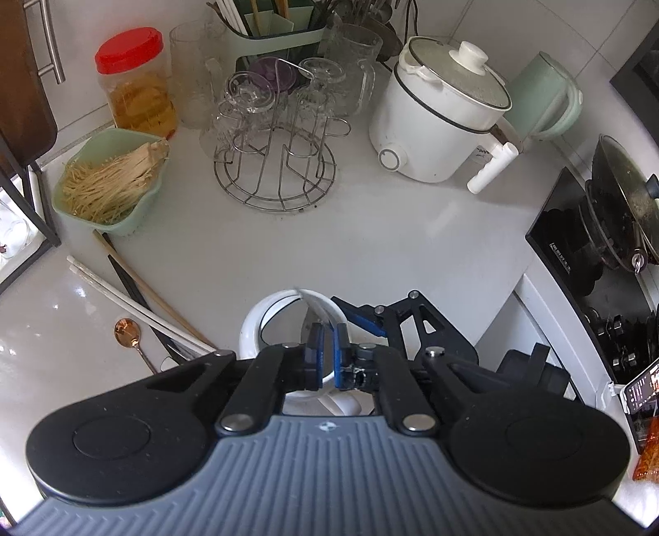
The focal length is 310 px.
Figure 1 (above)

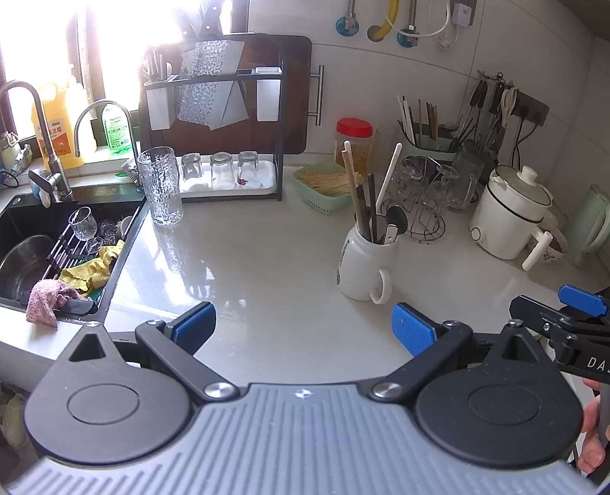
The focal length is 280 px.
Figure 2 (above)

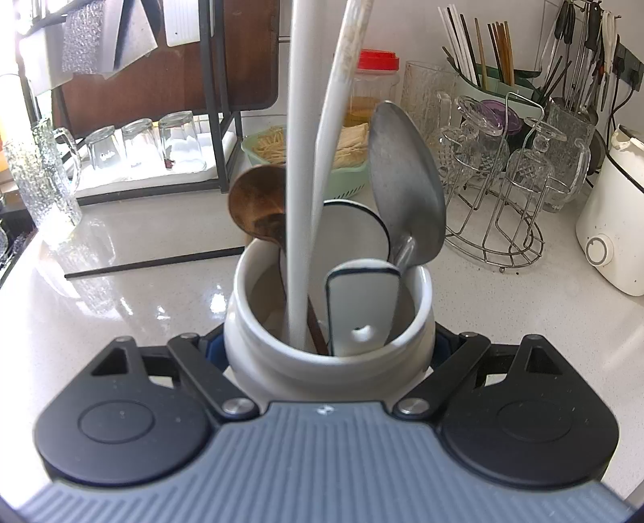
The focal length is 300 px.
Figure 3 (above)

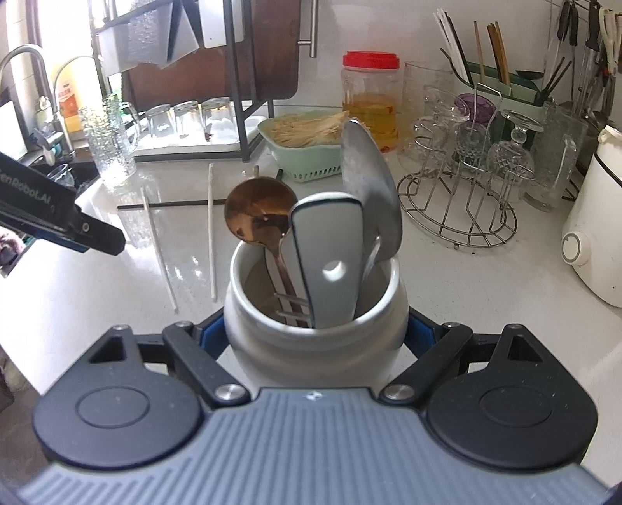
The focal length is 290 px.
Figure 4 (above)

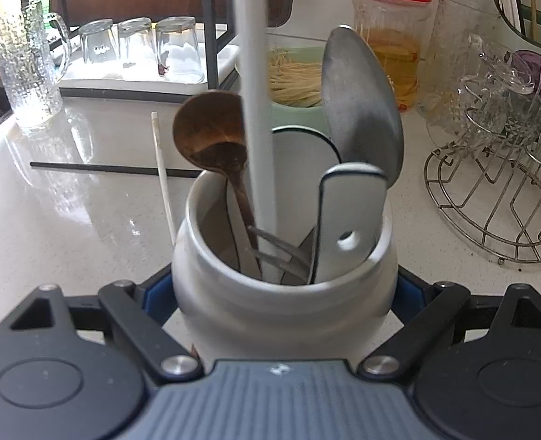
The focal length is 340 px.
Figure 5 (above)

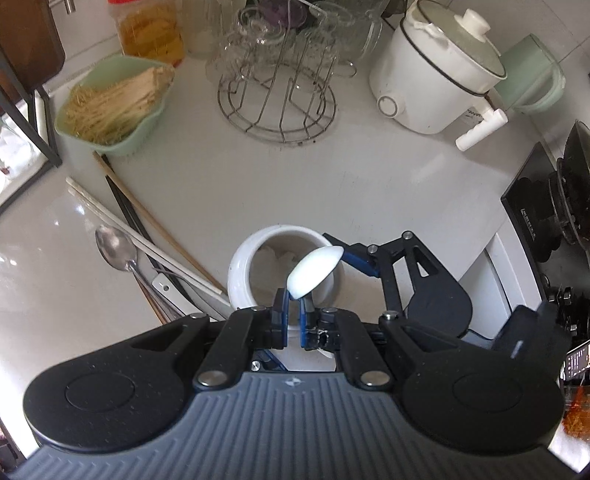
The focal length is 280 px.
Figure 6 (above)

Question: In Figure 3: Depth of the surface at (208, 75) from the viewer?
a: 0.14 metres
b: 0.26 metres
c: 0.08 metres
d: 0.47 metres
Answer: b

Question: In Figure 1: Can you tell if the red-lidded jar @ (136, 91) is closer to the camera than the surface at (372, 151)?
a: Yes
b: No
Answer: a

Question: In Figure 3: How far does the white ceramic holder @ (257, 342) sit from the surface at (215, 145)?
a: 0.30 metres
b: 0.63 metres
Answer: a

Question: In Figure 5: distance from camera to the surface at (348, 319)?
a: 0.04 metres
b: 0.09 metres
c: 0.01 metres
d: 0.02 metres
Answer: b

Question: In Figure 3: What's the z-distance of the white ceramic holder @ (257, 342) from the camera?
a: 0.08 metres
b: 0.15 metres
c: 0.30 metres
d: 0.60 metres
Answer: a

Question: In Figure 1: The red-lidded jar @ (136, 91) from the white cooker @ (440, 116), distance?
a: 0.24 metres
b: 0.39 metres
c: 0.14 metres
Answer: b

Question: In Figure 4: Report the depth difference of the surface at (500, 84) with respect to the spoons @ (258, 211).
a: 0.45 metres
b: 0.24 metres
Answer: b

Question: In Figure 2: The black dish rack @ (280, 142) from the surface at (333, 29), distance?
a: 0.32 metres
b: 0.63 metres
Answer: a

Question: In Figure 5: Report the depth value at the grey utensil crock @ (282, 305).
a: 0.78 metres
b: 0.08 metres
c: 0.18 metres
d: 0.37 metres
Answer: b

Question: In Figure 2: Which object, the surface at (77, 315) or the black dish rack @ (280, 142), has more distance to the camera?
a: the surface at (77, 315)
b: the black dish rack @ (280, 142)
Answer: b

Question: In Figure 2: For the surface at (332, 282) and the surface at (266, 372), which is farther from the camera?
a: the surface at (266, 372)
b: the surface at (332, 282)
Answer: b

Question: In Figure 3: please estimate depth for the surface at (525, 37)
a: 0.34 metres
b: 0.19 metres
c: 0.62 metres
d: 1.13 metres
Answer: a

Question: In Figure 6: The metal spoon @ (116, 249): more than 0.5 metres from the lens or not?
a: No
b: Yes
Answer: a

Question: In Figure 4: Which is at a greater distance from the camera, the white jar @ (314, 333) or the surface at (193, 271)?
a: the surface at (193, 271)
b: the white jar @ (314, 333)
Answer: a

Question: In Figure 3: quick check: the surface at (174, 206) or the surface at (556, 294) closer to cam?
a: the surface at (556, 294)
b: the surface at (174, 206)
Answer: a

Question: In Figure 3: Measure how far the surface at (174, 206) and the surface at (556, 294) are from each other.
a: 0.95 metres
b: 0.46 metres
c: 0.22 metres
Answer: b

